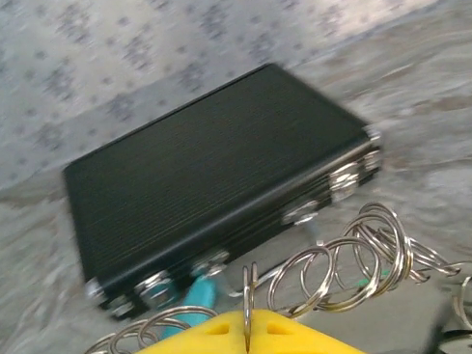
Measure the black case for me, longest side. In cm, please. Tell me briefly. Measured along its longest side, the black case is about 28.7 cm.
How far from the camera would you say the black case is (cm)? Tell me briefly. From the viewpoint of this photo, the black case is 35.9 cm away.
